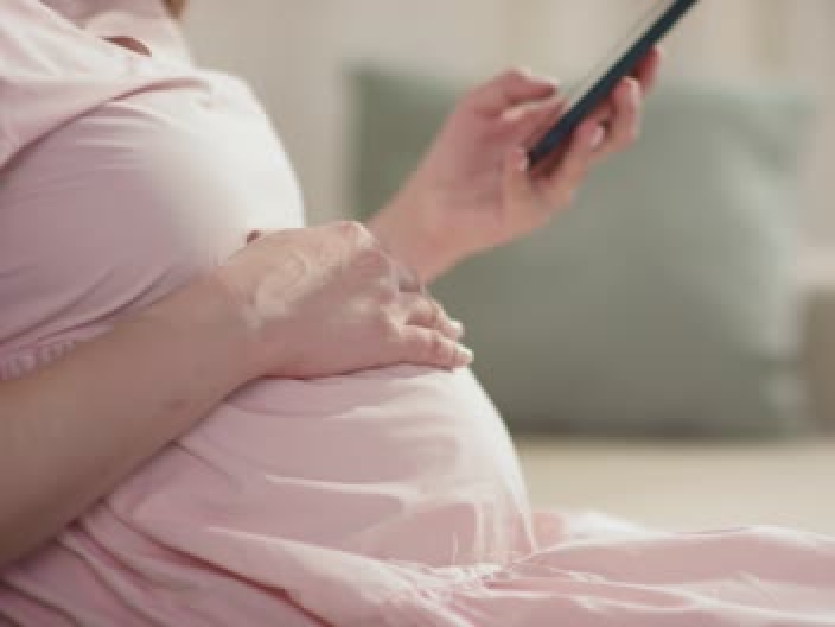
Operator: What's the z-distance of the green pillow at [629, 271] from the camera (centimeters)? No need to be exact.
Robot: The camera sees the green pillow at [629, 271] at a depth of 273 centimeters.
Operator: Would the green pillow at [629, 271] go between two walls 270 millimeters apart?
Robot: No.
